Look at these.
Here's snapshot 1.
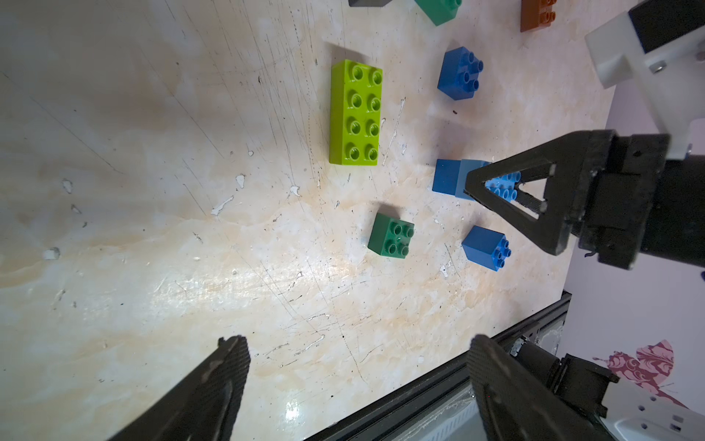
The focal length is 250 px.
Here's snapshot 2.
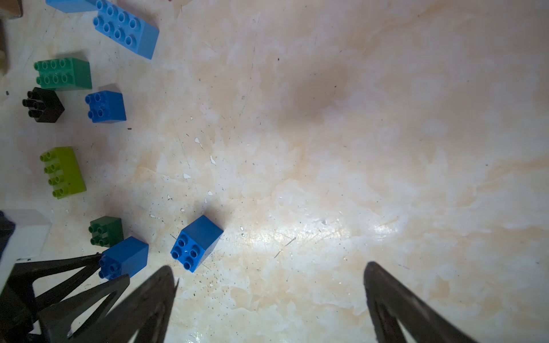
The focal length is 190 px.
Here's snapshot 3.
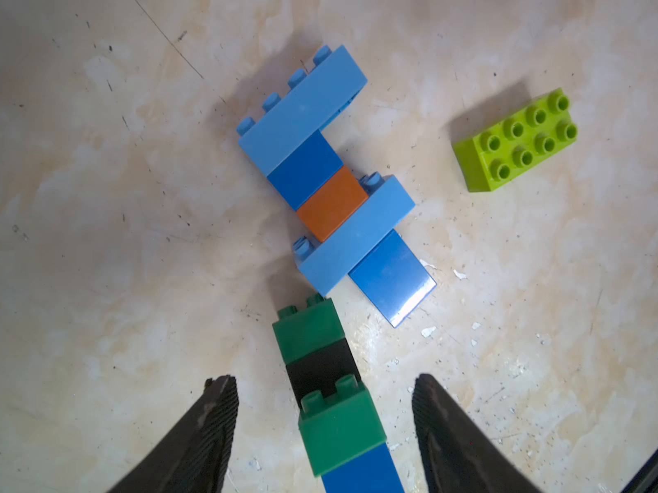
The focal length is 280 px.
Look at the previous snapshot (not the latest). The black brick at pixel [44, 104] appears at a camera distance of 10.0 inches.
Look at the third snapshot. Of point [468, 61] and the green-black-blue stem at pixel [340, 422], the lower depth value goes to the green-black-blue stem at pixel [340, 422].
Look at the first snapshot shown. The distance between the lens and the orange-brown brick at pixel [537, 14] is 10.9 inches.
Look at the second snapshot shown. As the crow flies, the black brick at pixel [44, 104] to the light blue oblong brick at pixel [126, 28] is 6.5 inches.
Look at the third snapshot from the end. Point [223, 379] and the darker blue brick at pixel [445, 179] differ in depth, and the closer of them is point [223, 379].
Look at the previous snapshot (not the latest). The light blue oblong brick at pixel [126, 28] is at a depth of 8.1 inches.
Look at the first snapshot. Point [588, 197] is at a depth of 5.7 inches.
